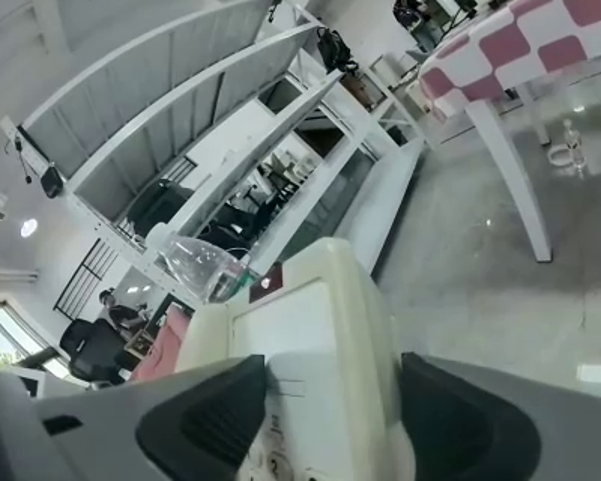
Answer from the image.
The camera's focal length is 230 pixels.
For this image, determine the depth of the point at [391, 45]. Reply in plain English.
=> Along the camera's viewing axis, the point at [391, 45] is 383 centimetres out.
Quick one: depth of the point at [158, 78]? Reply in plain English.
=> Along the camera's viewing axis, the point at [158, 78] is 121 centimetres out.
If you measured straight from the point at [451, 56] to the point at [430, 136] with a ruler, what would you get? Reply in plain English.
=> The segment joining the point at [451, 56] and the point at [430, 136] has a length of 211 centimetres.
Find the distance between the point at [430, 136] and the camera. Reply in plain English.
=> Looking through the camera, the point at [430, 136] is about 201 centimetres away.
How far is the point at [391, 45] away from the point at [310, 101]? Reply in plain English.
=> As the crow flies, the point at [391, 45] to the point at [310, 101] is 464 centimetres.
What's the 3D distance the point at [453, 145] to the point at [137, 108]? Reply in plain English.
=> Measured in 3D, the distance from the point at [453, 145] to the point at [137, 108] is 240 centimetres.
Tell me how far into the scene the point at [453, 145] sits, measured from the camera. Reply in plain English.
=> The distance between the lens and the point at [453, 145] is 155 centimetres.
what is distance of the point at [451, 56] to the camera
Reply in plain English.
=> By my estimate, the point at [451, 56] is 32 centimetres from the camera.
